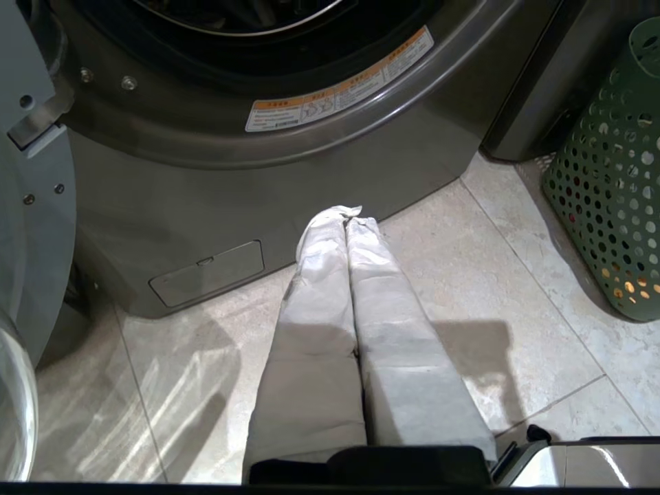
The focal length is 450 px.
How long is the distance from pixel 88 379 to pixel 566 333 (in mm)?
791

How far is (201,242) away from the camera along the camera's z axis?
0.588 metres

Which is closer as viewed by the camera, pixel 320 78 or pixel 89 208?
pixel 89 208

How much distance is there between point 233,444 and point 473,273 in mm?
497

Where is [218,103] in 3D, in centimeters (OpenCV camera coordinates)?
(-11.6, -14.8, 45.6)

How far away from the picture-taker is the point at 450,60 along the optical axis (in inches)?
22.20

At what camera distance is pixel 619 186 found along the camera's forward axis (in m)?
0.702

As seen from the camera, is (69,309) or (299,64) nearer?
(299,64)

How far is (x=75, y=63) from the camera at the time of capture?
13.05 inches

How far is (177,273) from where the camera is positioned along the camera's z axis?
2.049ft

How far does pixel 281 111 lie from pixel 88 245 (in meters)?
0.265

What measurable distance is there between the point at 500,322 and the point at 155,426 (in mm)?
586

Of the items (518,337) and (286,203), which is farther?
(518,337)

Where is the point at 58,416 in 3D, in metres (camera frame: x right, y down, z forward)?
(-0.418, 0.261, 0.657)

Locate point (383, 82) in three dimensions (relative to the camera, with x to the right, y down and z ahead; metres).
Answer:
(0.063, -0.201, 0.556)

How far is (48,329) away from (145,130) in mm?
199

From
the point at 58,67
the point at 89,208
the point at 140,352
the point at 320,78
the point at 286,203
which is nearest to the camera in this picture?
the point at 58,67

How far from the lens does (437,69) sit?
566 mm

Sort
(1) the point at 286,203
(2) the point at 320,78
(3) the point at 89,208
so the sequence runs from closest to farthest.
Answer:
(3) the point at 89,208, (2) the point at 320,78, (1) the point at 286,203

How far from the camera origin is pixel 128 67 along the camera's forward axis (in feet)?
1.230

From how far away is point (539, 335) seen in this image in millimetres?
775

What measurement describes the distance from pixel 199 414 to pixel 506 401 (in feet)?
1.578

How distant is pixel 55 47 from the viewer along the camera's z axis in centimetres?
29.1
